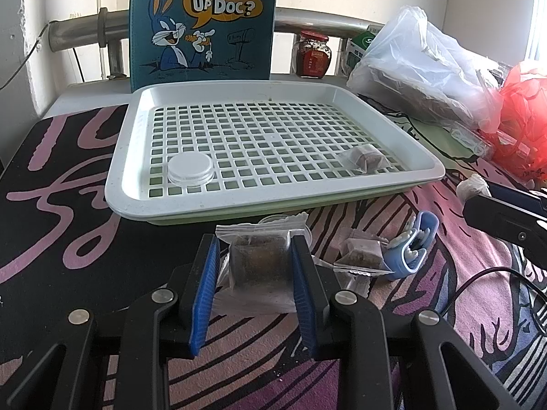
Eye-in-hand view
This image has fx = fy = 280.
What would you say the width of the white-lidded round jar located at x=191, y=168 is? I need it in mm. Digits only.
39
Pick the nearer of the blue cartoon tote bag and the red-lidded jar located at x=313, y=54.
blue cartoon tote bag
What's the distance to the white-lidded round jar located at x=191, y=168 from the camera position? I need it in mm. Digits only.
229
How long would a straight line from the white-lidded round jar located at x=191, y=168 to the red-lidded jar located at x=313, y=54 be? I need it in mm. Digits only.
446
